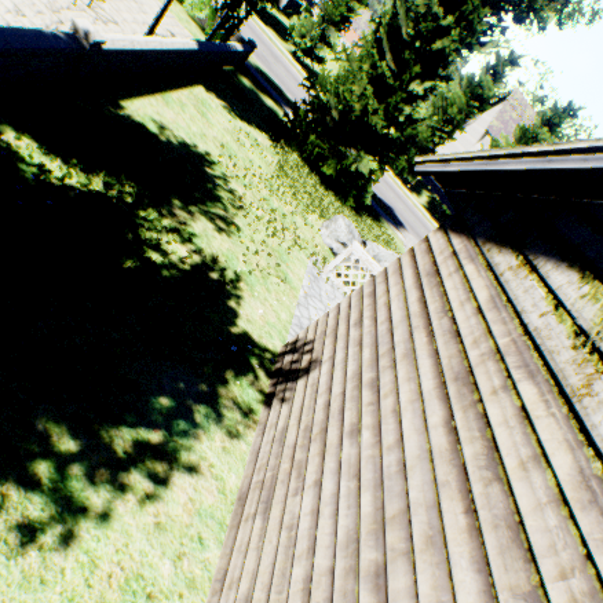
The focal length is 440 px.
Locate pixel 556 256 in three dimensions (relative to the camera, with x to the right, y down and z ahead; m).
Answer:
(2.16, -0.37, 4.06)

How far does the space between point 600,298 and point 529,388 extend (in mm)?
842

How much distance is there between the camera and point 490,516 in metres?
2.64

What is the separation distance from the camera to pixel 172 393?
17.2 ft

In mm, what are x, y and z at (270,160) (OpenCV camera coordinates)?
(-1072, -4425, 14299)

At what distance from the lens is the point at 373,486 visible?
3.51m

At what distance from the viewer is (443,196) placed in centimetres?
759

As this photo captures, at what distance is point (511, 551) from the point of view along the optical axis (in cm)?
241

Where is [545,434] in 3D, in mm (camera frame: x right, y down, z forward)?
(1484, 827, 2808)

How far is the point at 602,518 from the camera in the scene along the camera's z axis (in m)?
2.24

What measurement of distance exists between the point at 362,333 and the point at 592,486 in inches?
137

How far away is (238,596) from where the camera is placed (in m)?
3.66

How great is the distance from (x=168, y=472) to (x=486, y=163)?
16.2ft

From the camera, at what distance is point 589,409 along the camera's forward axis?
108 inches

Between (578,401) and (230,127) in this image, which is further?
(230,127)

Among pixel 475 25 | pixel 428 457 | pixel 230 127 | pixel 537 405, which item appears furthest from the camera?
pixel 475 25

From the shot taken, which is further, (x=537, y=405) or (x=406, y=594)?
(x=537, y=405)

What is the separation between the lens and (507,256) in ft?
15.2

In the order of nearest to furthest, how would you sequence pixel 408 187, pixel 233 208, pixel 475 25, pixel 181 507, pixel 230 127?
pixel 181 507, pixel 233 208, pixel 230 127, pixel 475 25, pixel 408 187

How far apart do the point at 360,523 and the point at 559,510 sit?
1.43 metres

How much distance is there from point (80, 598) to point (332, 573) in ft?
6.59

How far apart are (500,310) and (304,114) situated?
13.8 metres

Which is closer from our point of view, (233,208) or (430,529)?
(430,529)
